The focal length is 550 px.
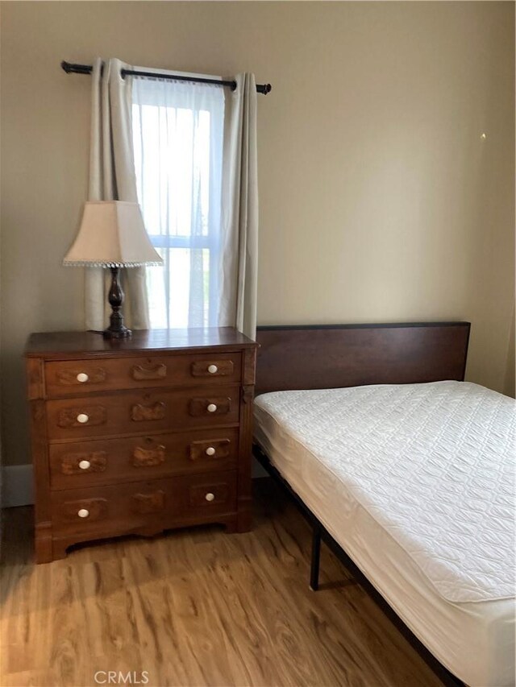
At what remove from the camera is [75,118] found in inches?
99.7

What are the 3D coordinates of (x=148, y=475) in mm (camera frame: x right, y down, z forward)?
(-480, 581, 2414)

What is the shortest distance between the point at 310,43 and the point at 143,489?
7.63ft

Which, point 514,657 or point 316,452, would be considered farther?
point 316,452

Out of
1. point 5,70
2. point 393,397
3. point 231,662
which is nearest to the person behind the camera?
point 231,662

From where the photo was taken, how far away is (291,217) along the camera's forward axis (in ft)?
9.64

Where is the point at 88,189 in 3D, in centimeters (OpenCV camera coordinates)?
(-79, -72, 255)

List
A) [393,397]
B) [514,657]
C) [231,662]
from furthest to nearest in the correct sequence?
[393,397] > [231,662] > [514,657]

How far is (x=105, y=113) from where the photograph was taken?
2467mm

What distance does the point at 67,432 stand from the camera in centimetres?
226

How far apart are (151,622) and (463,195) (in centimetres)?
278

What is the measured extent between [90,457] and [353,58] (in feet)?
7.80

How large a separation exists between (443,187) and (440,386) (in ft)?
3.81

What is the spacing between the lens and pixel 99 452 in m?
2.32

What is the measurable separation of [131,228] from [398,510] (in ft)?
5.10

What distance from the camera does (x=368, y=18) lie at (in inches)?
112

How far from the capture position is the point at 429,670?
184 cm

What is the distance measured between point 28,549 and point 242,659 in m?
1.12

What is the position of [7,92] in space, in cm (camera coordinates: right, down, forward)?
(-111, -111, 243)

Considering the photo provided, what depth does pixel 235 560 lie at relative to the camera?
239cm

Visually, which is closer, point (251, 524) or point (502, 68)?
point (251, 524)

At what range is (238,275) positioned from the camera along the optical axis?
2773mm
